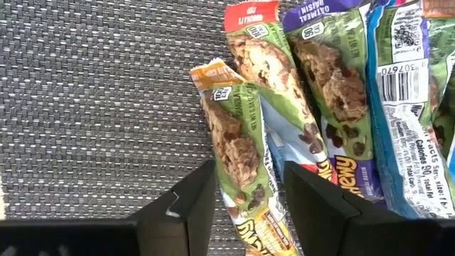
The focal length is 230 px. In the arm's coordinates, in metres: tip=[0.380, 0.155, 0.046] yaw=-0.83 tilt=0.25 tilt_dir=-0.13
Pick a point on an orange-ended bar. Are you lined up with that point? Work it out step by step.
Orange-ended bar: pixel (234, 135)
Spot straight below the gripper: (247, 166)
Gap right in the picture ≈ -0.006 m
Gap up in the picture ≈ 0.017 m
Picture right, in the arm's axes = (cos(yaw), sin(yaw)) = (cos(-0.83), sin(-0.83)) = (0.675, -0.738)
Picture up, in the arm's axes = (-sin(yaw), cos(yaw)) = (0.738, 0.675)
Move = gap right × picture right + gap up × picture up = -0.006 × (0.675, -0.738) + 0.017 × (0.738, 0.675) = (0.008, 0.016) m
New position = tip + move = (0.380, 0.155) + (0.008, 0.016) = (0.388, 0.171) m
Distance to move = √(0.008² + 0.016²) = 0.018 m
Lined up (within 0.02 m)? 0.018 < 0.02, so yes
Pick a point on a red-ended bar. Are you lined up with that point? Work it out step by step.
Red-ended bar: pixel (266, 57)
Spot straight below the gripper: (247, 166)
Gap right in the picture ≈ 0.009 m
Gap up in the picture ≈ 0.053 m
Picture right, in the arm's axes = (cos(yaw), sin(yaw)) = (cos(-0.83), sin(-0.83)) = (0.675, -0.738)
Picture up, in the arm's axes = (-sin(yaw), cos(yaw)) = (0.738, 0.675)
Move = gap right × picture right + gap up × picture up = 0.009 × (0.675, -0.738) + 0.053 × (0.738, 0.675) = (0.045, 0.029) m
New position = tip + move = (0.380, 0.155) + (0.045, 0.029) = (0.425, 0.184) m
Distance to move = √(0.045² + 0.029²) = 0.054 m
Lined up (within 0.02 m)? 0.054 ≥ 0.02, so no
